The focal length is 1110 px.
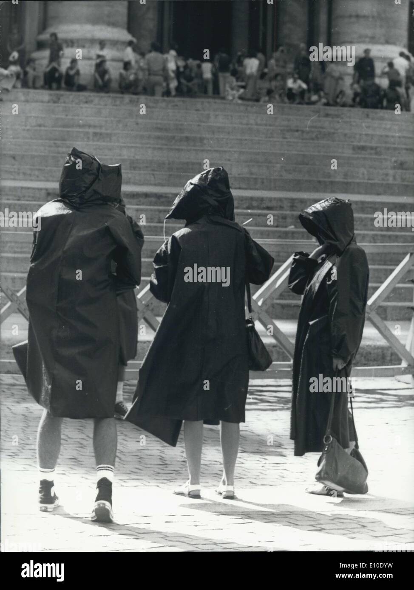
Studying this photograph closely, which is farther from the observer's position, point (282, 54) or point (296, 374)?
point (282, 54)

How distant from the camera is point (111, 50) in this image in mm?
26266

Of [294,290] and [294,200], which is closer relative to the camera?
[294,290]

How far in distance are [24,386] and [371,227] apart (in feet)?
25.8

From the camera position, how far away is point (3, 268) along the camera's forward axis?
44.2ft

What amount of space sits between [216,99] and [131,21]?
344 inches

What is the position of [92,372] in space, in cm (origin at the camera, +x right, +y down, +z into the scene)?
(-60, 40, 578)

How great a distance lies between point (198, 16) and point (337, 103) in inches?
435

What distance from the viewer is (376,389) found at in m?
10.5

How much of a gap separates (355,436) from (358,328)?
706 mm

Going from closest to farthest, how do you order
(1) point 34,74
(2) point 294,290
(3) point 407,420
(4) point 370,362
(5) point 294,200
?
(2) point 294,290 → (3) point 407,420 → (4) point 370,362 → (5) point 294,200 → (1) point 34,74

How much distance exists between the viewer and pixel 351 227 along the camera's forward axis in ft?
21.8

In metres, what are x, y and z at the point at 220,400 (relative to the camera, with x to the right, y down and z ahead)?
(0.08, 0.60, 6.32)

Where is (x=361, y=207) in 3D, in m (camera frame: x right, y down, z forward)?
(2.38, -1.35, 17.11)

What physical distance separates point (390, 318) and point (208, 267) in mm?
7477

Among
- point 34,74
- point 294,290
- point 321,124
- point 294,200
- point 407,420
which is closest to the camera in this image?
point 294,290

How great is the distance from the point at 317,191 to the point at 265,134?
296 cm

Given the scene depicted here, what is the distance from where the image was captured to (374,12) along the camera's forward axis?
1086 inches

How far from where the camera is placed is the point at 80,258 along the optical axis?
580 cm

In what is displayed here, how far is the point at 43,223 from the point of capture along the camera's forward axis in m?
5.86

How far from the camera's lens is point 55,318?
5816 mm

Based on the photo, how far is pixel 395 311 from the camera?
13.4 metres
